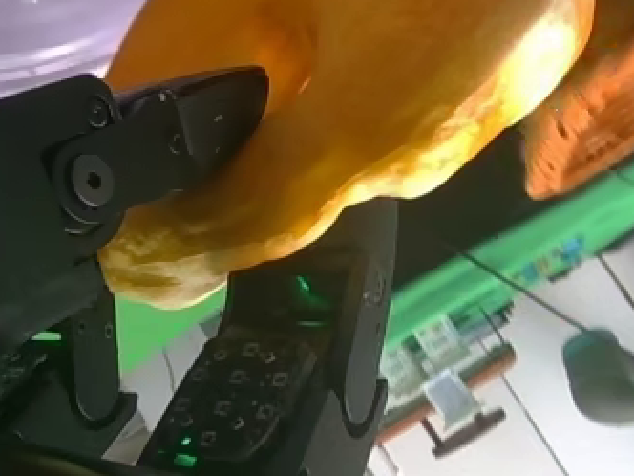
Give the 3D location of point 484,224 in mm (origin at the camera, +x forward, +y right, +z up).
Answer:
(838, 182, 13)

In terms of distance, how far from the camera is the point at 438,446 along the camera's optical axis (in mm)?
1142

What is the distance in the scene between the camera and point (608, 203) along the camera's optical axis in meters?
0.852

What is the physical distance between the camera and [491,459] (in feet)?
6.361

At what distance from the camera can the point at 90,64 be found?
198mm

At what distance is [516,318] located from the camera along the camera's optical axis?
6.483ft

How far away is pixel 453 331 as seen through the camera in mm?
918

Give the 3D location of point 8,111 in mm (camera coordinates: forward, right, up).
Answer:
(102, -43, 17)

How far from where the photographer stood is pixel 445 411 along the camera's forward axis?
35.49 inches

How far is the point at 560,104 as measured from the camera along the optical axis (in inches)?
9.39

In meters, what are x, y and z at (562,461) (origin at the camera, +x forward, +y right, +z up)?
(1.921, 0.637, -0.582)

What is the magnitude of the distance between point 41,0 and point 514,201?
28.48 inches

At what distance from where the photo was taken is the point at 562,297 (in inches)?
76.28
